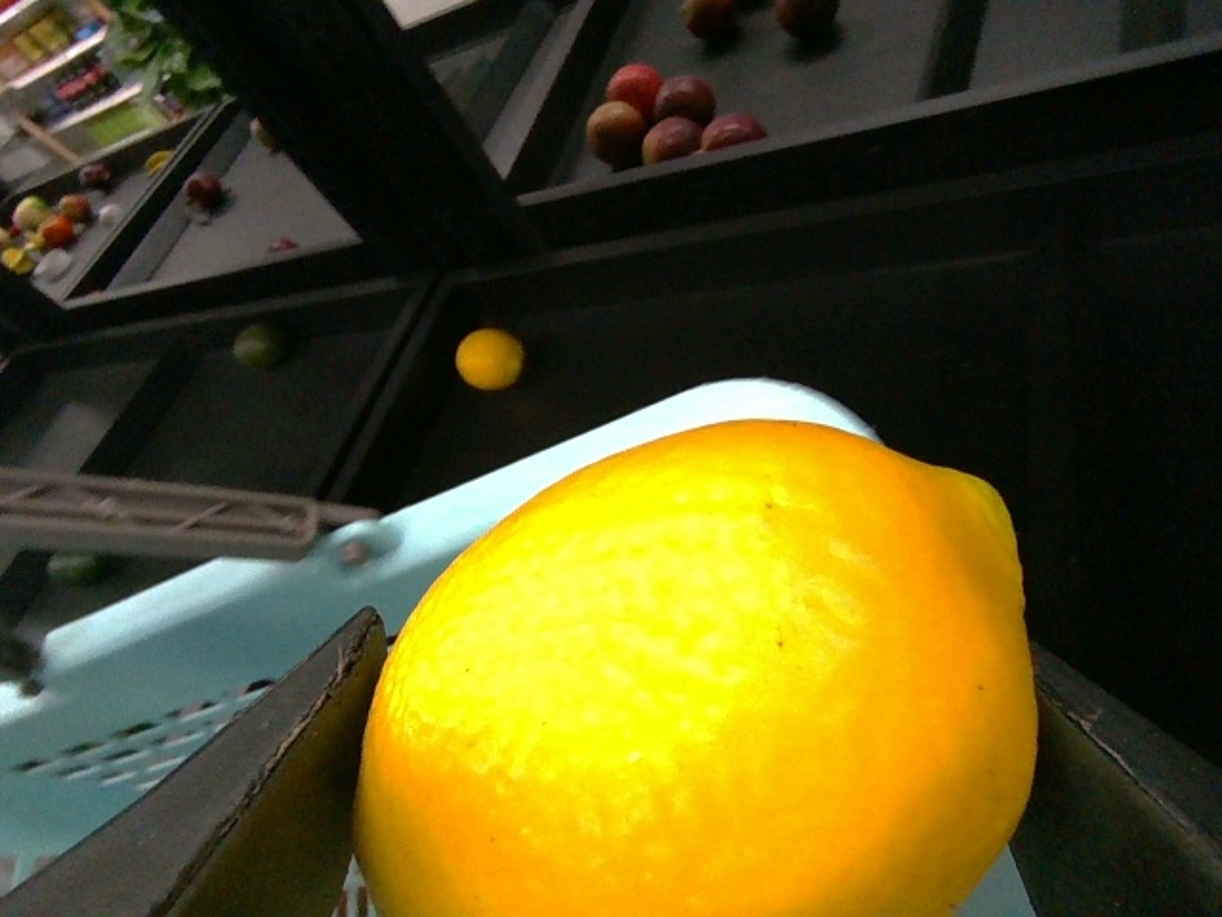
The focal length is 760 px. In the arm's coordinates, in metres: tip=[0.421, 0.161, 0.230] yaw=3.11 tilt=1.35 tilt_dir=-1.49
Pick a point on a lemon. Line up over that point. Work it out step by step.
Lemon: pixel (686, 707)
Where the gripper would land: (671, 638)
Offset right in the image: about 0.010 m
Offset up in the image: about -0.025 m
Image right, in the arm's axes = (cos(yaw), sin(yaw)) = (cos(3.11), sin(3.11)) = (-1.000, 0.032)
Image up, in the arm's axes = (-sin(yaw), cos(yaw)) = (-0.032, -1.000)
Move = offset right * image right + offset up * image up = 0.010 * (-1.000, 0.032) + (-0.025) * (-0.032, -1.000) = (-0.009, 0.025) m
New position = tip + move = (0.421, 0.161) + (-0.009, 0.025) = (0.412, 0.186) m
Distance to move = sqrt((-0.009)^2 + 0.025^2) = 0.027 m
Already lined up (within 0.02 m)? 0.027 >= 0.02, so no
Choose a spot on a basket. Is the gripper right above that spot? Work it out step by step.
Basket: pixel (228, 612)
Where the gripper would land: (671, 638)
Offset right in the image: about -0.131 m
Offset up in the image: about 0.056 m
Image right, in the arm's axes = (cos(yaw), sin(yaw)) = (cos(3.11), sin(3.11)) = (-1.000, 0.032)
Image up, in the arm's axes = (-sin(yaw), cos(yaw)) = (-0.032, -1.000)
Move = offset right * image right + offset up * image up = -0.131 * (-1.000, 0.032) + 0.056 * (-0.032, -1.000) = (0.129, -0.060) m
New position = tip + move = (0.421, 0.161) + (0.129, -0.060) = (0.550, 0.101) m
Distance to move = sqrt(0.129^2 + (-0.060)^2) = 0.142 m
Lined up (within 0.02 m)? 0.142 >= 0.02, so no
